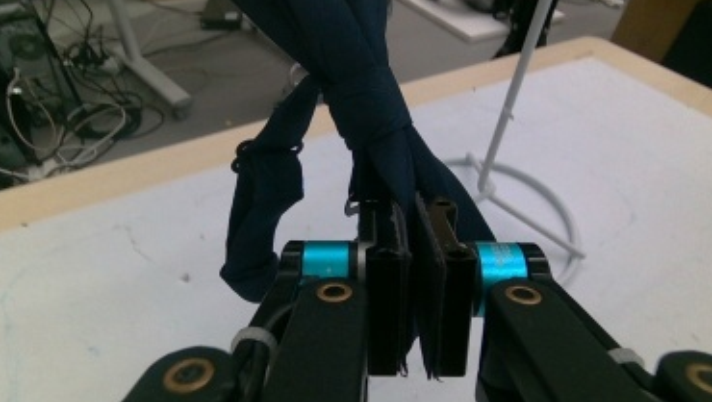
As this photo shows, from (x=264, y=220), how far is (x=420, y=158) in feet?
0.141

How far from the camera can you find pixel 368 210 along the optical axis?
0.095m

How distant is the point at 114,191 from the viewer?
0.332 meters

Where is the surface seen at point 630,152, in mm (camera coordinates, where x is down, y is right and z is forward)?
(-44, 248, 372)

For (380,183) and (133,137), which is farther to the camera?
(133,137)

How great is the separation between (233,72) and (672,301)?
167.8 centimetres

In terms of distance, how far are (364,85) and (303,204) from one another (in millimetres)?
221

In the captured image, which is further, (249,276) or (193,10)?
(193,10)

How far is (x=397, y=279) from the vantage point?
0.080m

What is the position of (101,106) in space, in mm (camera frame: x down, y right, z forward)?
(-317, -857, 1418)

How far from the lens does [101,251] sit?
268 millimetres

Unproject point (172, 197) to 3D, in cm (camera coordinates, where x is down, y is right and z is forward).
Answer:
(-0.3, -13.3, 30.5)

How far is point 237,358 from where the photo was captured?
60 millimetres

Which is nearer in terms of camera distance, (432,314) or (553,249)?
(432,314)

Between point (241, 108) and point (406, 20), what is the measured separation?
110.2 centimetres

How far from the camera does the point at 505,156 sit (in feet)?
1.175

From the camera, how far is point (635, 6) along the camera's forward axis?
1819mm

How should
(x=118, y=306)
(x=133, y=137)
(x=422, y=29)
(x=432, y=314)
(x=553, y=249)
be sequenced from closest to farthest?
1. (x=432, y=314)
2. (x=118, y=306)
3. (x=553, y=249)
4. (x=133, y=137)
5. (x=422, y=29)

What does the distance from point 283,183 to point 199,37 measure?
202.8 cm

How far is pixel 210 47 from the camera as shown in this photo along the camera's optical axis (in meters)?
1.823

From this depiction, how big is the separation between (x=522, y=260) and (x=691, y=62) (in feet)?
7.130

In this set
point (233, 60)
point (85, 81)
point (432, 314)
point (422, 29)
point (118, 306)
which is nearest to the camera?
point (432, 314)

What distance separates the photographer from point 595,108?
1.388 ft
